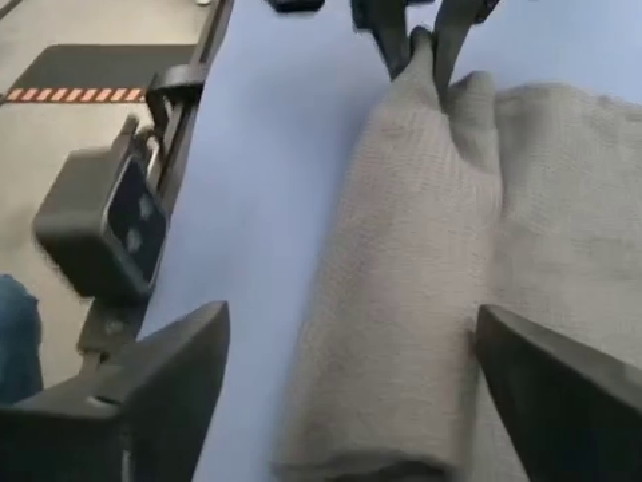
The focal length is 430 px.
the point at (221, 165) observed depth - 0.24 metres.
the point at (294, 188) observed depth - 0.23 metres.
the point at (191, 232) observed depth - 0.21 metres.
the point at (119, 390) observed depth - 0.06 metres.
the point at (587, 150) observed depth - 0.24 metres.
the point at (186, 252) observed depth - 0.20 metres.
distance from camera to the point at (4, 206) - 1.39 metres.
